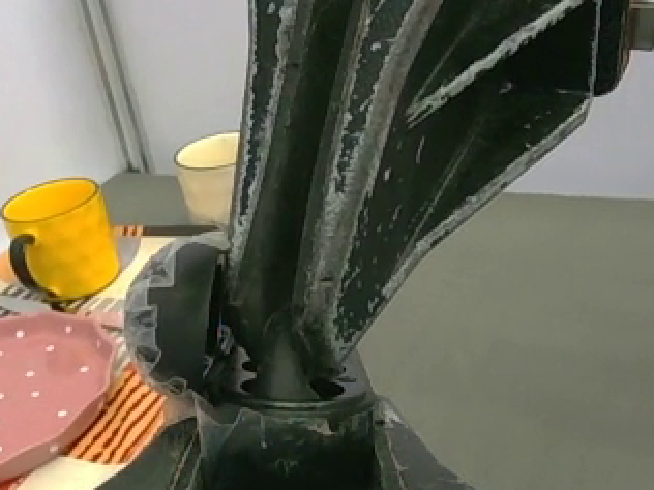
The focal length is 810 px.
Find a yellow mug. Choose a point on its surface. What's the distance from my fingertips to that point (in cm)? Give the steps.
Where the fingertips would meet: pixel (291, 417), depth: about 14.9 cm
Yellow mug: pixel (56, 220), depth: about 68.0 cm
Forward = object depth - fingertip depth = 68.0 - 14.9 = 53.1 cm
Right of the fingertips: about -19.4 cm
Down from the fingertips: about -9.8 cm
Total distance = sqrt(forward^2 + right^2 + down^2) = sqrt(53.1^2 + (-19.4)^2 + (-9.8)^2) = 57.4 cm
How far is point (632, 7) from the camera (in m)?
0.142
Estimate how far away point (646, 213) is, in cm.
69.9
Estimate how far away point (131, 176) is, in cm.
98.2
